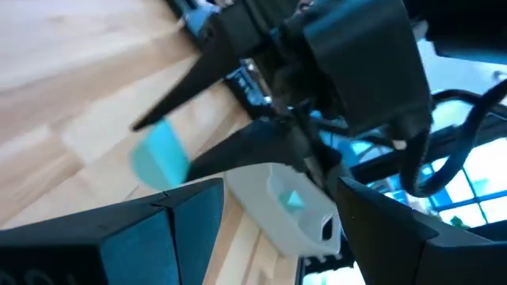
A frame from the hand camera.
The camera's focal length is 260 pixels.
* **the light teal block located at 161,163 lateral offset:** left: 0.063 metres
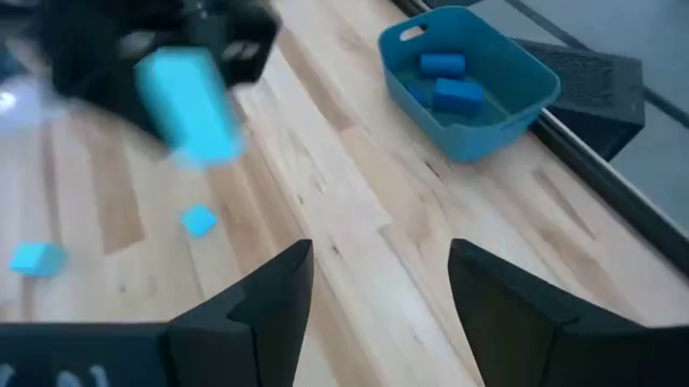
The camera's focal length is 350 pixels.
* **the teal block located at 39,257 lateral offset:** left: 0.347 metres
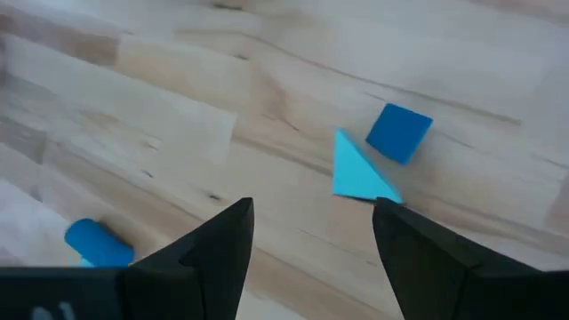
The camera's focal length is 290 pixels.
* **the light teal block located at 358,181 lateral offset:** right: 0.031 metres
